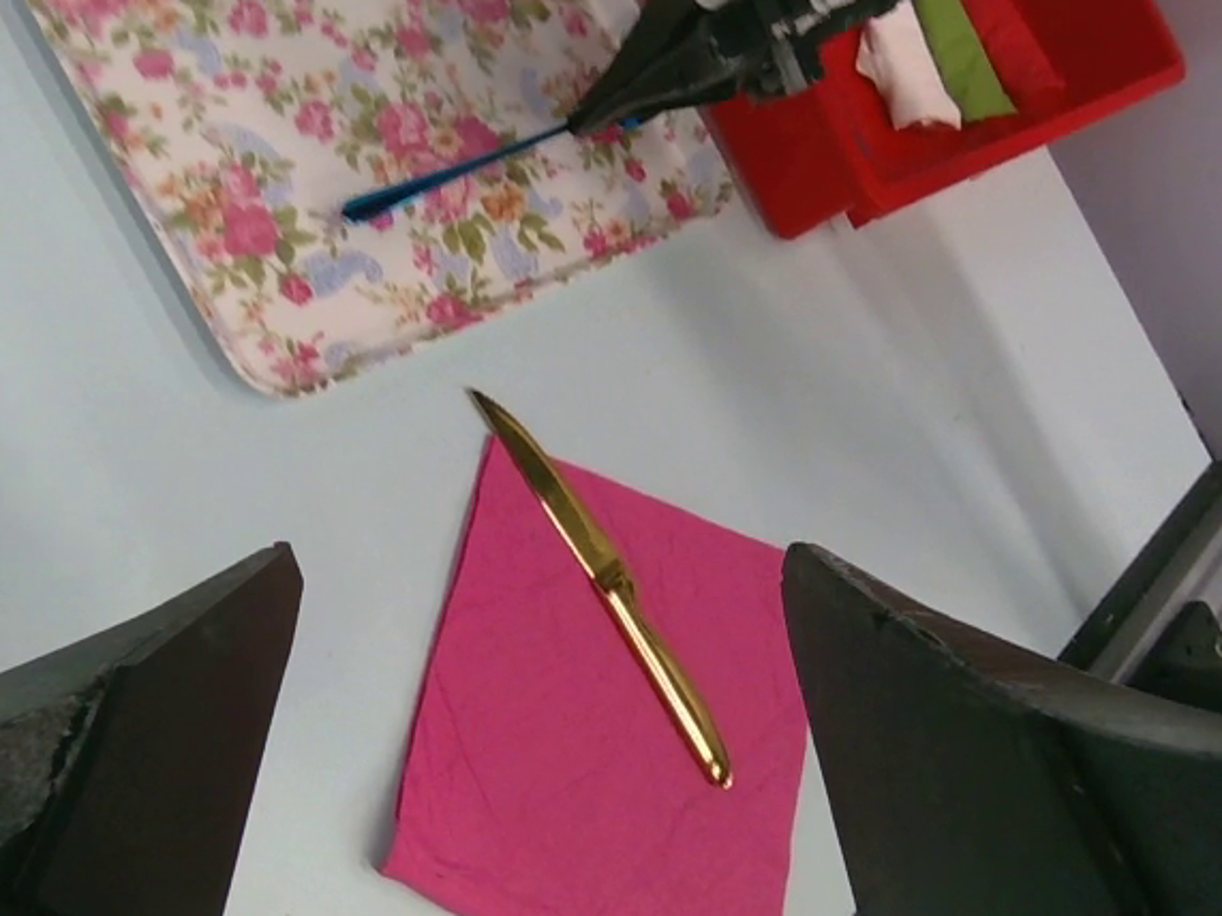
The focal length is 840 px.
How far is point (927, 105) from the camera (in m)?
0.56
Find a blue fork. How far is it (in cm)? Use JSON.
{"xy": [476, 163], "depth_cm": 40.2}
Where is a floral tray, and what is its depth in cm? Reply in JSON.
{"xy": [197, 140], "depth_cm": 34.4}
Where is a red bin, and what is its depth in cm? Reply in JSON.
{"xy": [1054, 75], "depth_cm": 63.6}
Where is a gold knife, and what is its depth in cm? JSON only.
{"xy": [604, 581], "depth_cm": 38.5}
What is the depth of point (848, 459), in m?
0.48
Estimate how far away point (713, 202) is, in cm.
46.2
